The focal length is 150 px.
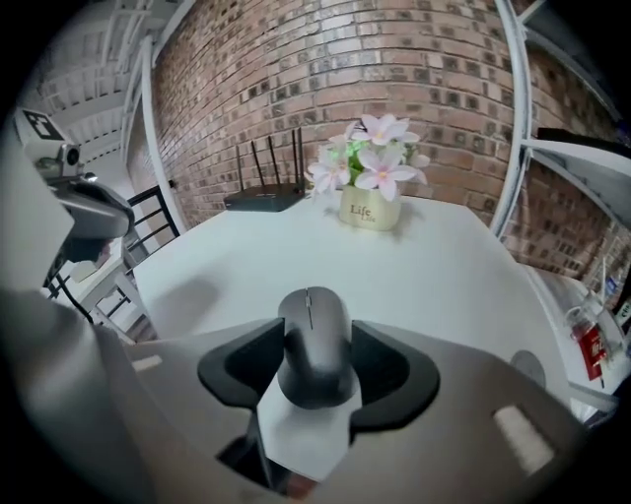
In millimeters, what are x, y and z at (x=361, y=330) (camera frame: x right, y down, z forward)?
(28, 57, 92)

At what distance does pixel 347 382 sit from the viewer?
90 millimetres

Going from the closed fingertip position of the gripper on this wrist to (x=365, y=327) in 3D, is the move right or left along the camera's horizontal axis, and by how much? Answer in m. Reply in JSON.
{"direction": "right", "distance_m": 0.038}

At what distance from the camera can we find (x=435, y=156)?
0.346 metres

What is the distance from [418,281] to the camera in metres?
0.166

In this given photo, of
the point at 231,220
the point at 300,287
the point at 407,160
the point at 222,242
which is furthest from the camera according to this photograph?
the point at 231,220

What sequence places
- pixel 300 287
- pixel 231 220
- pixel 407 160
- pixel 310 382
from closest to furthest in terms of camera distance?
pixel 310 382 < pixel 300 287 < pixel 407 160 < pixel 231 220

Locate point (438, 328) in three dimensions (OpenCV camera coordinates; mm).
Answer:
(117, 80, 113)

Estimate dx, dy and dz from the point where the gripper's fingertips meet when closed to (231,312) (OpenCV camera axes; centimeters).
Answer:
(-9.6, 2.3, 4.4)

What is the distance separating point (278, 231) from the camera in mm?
304

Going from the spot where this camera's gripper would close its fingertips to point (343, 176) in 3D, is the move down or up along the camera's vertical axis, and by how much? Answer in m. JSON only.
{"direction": "up", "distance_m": 0.155}

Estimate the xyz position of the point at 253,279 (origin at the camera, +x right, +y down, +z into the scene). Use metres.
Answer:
(-0.091, 0.044, 0.195)

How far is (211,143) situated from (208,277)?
0.921 m

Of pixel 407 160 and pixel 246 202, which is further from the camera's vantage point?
pixel 246 202

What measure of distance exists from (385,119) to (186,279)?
1.301 ft

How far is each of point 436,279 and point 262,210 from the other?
0.427 metres

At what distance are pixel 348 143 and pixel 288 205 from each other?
260 millimetres

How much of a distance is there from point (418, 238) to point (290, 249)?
0.751 feet

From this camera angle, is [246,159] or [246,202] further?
[246,159]

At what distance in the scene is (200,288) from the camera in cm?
18.2

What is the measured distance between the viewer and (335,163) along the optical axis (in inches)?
8.15

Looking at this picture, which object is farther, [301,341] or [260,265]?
[260,265]

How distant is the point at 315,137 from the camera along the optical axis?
18.37 inches

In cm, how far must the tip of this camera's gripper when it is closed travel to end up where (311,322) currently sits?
1.2

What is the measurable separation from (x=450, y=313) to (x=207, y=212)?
145.5cm

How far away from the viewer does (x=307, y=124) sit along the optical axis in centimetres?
44.8

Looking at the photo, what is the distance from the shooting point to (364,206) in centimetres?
25.8
